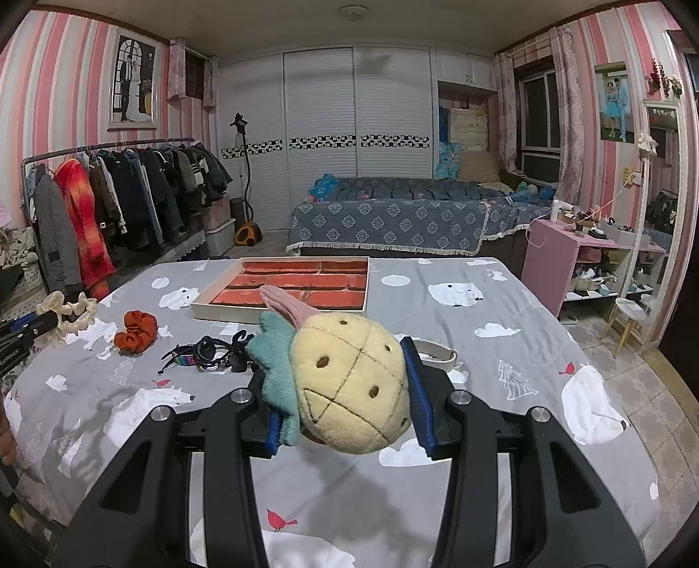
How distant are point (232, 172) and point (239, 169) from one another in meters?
0.12

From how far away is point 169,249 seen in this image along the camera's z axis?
1994 millimetres

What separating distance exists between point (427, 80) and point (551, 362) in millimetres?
3792

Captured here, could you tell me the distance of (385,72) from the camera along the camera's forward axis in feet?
9.15

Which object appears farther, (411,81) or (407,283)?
(411,81)

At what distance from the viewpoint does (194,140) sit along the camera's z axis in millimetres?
2304

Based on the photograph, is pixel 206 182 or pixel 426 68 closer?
pixel 206 182

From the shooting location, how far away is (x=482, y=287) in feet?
1.76

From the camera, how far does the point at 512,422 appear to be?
0.06m

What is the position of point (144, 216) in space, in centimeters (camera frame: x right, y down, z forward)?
(-140.8, -45.1, 147.9)

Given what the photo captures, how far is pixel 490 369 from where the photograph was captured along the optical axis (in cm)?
33.3

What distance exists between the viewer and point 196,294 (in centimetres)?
56.5

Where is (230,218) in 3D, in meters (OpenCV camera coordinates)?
(-1.493, -0.816, 3.191)

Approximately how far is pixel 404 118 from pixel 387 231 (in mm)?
2327

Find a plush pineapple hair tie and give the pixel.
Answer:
(350, 386)

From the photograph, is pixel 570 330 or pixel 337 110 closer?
pixel 570 330

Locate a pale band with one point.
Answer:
(435, 352)

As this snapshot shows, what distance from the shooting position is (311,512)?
0.18 metres

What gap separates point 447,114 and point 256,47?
2.80 metres
